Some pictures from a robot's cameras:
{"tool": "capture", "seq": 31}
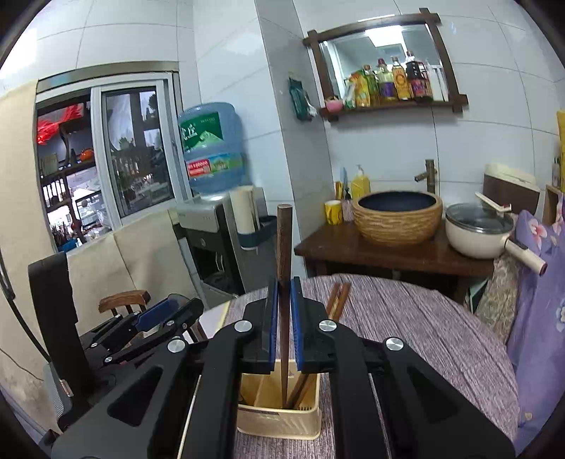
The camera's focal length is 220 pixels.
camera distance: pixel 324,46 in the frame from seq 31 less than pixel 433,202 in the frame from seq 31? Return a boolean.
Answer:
False
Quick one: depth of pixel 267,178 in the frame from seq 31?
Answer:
About 36.8 in.
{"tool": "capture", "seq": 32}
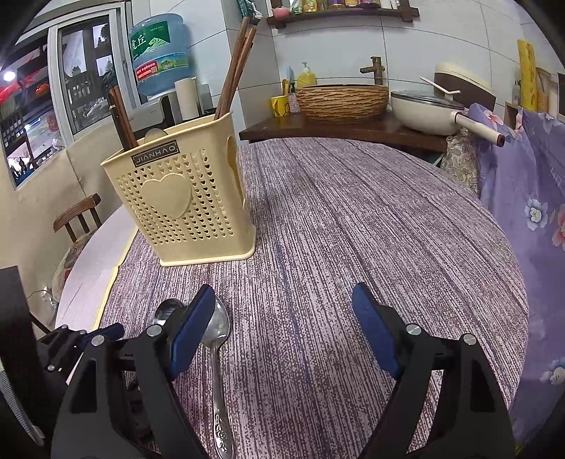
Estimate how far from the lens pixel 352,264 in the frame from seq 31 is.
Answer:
About 32.0 in.
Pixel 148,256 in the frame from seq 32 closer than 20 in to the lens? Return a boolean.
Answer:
True
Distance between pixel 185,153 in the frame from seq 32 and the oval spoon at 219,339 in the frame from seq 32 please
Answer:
About 6.4 in.
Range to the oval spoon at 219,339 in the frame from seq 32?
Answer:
About 6.6 in.
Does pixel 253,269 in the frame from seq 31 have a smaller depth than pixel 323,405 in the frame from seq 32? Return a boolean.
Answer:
False
